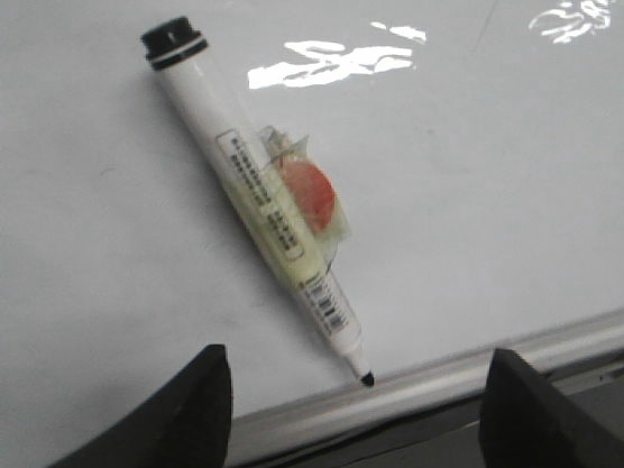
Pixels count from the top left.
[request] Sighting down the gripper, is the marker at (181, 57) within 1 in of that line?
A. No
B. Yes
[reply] A.
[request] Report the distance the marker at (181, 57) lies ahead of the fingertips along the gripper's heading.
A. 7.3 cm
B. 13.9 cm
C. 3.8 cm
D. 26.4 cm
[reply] C.
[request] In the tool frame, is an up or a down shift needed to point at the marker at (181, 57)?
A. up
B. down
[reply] A.
